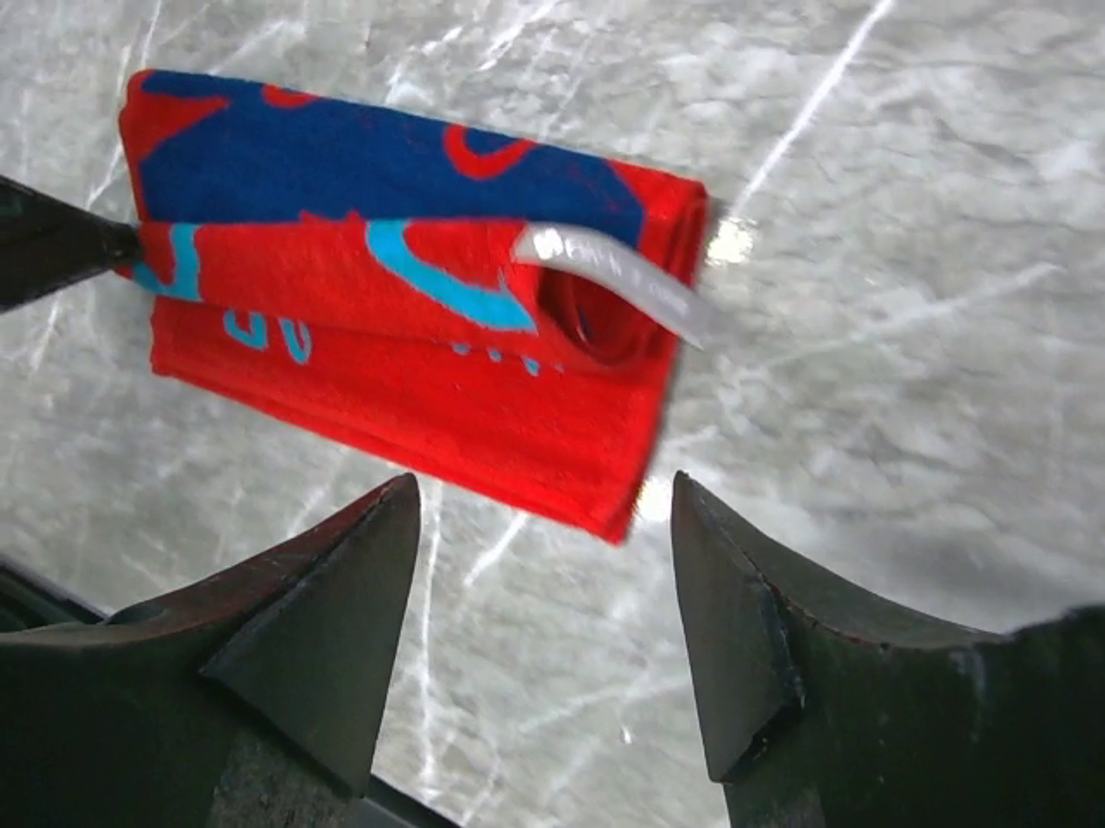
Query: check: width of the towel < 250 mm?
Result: Yes.
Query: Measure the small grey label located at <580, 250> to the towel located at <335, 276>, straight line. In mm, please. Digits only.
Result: 114
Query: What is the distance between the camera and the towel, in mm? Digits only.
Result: 242
